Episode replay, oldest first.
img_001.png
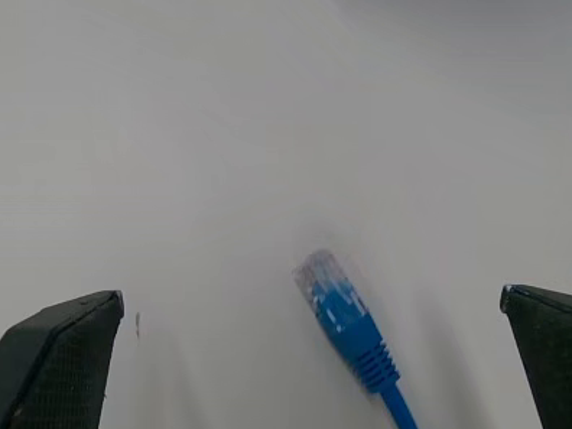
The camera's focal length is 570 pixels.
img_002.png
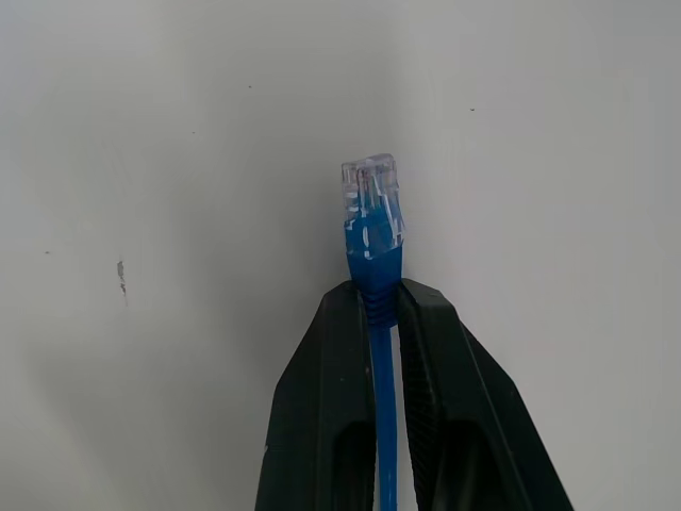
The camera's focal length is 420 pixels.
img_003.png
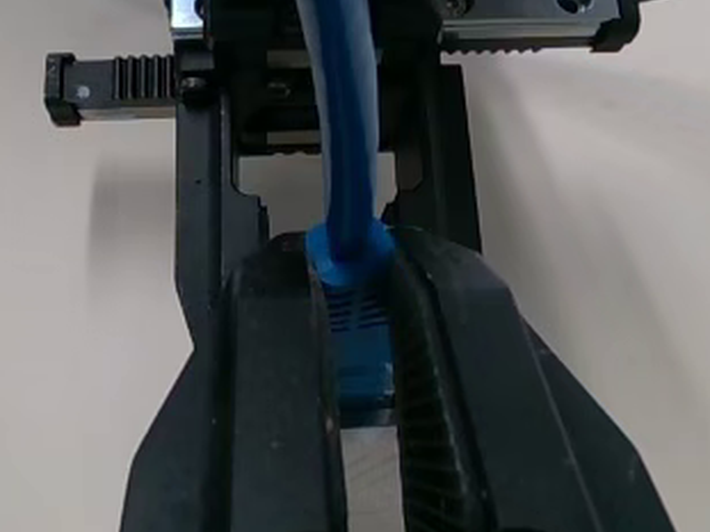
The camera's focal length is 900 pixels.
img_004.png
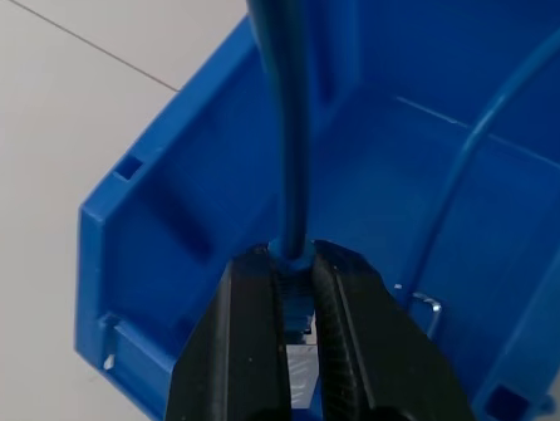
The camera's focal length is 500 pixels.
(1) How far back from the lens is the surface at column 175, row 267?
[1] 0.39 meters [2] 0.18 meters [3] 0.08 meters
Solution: [2] 0.18 meters
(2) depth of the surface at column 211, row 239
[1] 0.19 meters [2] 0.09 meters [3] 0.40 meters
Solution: [1] 0.19 meters
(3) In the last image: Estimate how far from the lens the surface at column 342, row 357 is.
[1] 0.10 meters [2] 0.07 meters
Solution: [2] 0.07 meters
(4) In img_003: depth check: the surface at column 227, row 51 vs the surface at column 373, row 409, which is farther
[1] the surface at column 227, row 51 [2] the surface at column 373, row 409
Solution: [1] the surface at column 227, row 51
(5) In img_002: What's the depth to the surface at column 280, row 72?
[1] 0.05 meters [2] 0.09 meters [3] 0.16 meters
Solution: [2] 0.09 meters
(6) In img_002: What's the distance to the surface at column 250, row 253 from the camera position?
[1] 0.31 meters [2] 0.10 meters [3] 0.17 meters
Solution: [2] 0.10 meters
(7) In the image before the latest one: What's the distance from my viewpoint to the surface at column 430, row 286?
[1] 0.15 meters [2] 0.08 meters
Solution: [2] 0.08 meters
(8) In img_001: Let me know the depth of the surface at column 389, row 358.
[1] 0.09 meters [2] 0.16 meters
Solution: [2] 0.16 meters
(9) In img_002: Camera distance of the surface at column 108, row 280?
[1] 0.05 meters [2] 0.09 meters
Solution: [2] 0.09 meters
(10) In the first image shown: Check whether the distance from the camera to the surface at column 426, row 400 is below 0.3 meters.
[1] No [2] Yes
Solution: [2] Yes
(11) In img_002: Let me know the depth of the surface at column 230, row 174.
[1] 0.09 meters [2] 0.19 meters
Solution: [1] 0.09 meters
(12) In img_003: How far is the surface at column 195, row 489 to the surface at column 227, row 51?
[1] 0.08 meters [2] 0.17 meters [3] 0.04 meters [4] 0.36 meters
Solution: [1] 0.08 meters
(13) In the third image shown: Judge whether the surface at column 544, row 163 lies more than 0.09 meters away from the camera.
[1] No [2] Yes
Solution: [2] Yes
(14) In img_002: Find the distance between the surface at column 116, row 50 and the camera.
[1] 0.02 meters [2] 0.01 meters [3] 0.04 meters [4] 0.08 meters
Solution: [4] 0.08 meters
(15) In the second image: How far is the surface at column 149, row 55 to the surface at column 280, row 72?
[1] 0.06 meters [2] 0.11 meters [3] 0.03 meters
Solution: [3] 0.03 meters
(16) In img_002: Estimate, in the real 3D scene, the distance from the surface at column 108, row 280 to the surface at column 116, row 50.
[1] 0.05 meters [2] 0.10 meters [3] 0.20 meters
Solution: [1] 0.05 meters
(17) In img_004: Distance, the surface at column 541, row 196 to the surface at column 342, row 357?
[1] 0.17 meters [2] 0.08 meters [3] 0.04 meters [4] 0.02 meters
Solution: [1] 0.17 meters
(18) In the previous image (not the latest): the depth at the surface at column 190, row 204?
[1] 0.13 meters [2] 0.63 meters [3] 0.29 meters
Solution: [1] 0.13 meters
